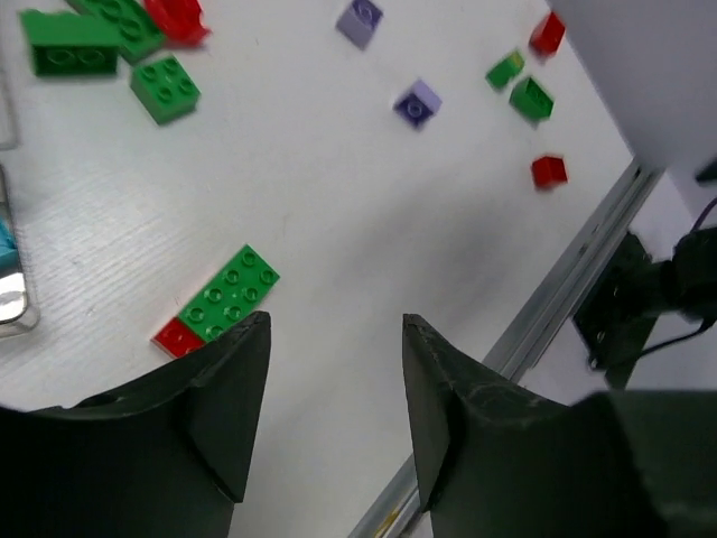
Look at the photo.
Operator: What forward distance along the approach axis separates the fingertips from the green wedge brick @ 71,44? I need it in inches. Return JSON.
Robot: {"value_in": 7.1}
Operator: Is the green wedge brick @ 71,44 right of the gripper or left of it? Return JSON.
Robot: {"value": "left"}
